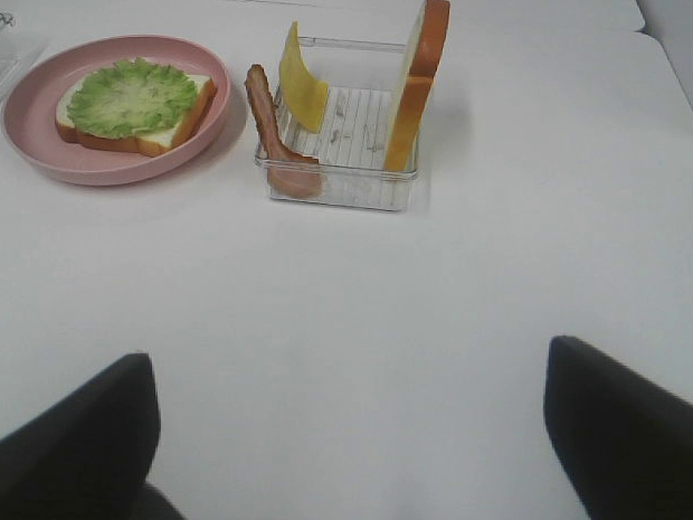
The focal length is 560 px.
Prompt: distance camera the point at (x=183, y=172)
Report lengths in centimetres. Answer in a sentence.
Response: From the viewpoint of this photo, the point at (x=183, y=172) is 50.2 centimeters away.

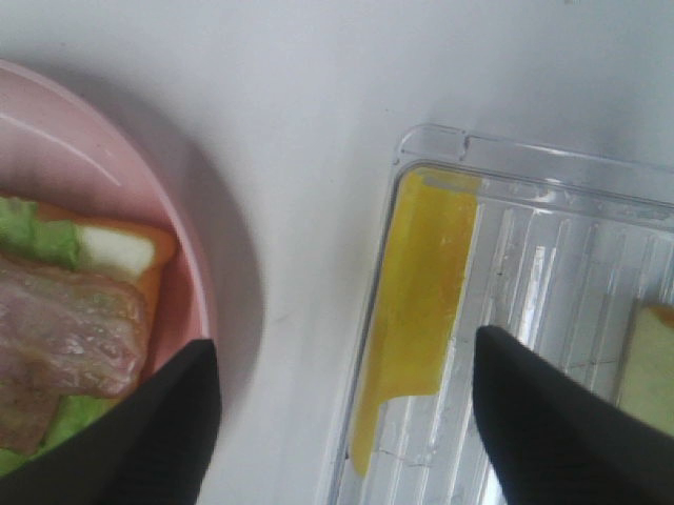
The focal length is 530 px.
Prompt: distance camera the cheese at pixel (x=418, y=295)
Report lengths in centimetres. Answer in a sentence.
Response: From the viewpoint of this photo, the cheese at pixel (x=418, y=295) is 20.2 centimeters away.

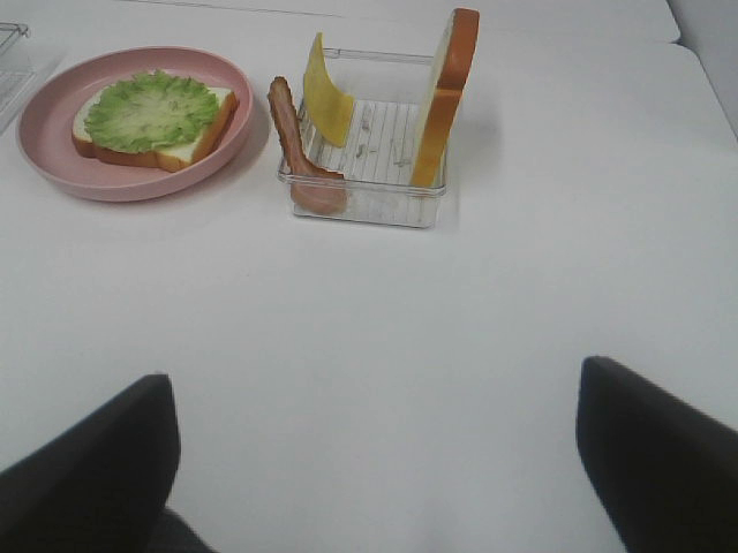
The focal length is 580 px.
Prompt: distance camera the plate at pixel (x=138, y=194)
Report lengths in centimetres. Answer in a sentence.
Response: From the viewpoint of this photo, the plate at pixel (x=138, y=194) is 47.5 centimeters away.

